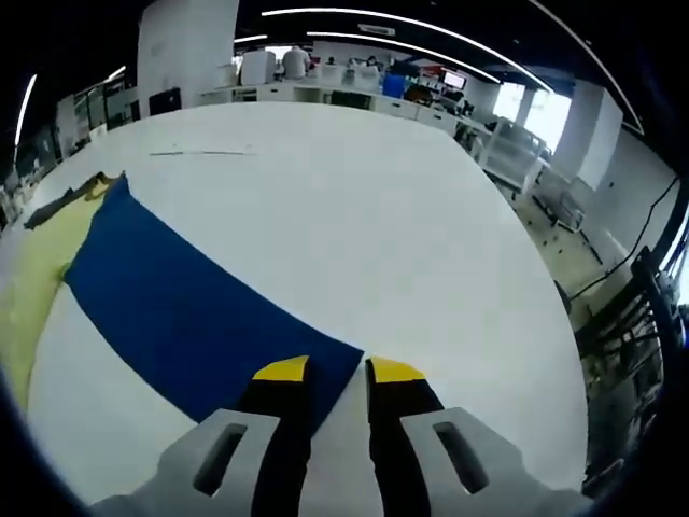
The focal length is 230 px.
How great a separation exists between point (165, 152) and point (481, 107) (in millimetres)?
5536

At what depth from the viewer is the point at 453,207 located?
261 mm

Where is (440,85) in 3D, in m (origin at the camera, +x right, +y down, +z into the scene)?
(2.054, -3.557, 3.303)

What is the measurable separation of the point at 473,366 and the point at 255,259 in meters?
0.173

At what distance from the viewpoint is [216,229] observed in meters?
0.182

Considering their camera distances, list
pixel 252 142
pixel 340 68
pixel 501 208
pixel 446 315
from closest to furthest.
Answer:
pixel 446 315, pixel 501 208, pixel 252 142, pixel 340 68

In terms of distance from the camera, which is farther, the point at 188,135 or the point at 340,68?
the point at 340,68

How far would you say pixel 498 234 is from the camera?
23.4cm

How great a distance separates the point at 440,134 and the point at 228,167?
2.224 feet

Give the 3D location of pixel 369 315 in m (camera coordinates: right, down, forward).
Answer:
(0.019, 0.035, 0.142)

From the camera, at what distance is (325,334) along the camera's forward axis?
0.127m

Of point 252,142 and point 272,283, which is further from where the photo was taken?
point 252,142

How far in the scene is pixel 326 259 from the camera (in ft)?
0.565

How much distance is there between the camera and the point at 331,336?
0.421ft

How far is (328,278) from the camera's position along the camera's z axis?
16.0 cm

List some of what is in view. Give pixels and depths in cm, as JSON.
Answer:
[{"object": "blue sleeve", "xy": [194, 302], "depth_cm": 12.8}]

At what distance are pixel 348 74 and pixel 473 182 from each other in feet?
6.785

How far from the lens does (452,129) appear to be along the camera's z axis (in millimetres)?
1683
